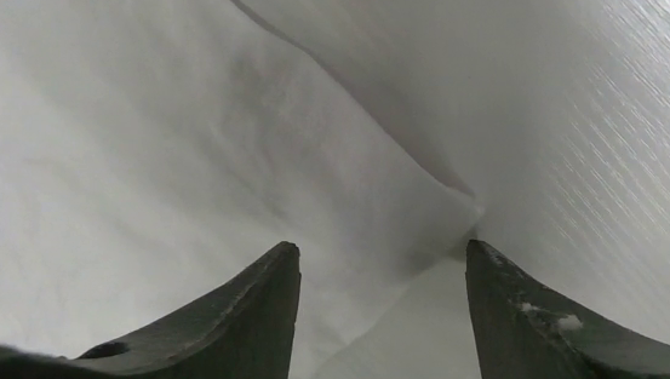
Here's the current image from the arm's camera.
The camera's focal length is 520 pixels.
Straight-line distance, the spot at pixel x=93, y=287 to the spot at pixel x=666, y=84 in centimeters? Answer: 21.1 cm
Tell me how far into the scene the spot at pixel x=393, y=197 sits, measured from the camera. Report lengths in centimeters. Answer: 15.0 cm
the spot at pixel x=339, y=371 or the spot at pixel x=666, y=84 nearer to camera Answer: the spot at pixel x=666, y=84
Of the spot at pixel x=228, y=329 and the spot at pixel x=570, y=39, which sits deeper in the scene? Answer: the spot at pixel x=570, y=39
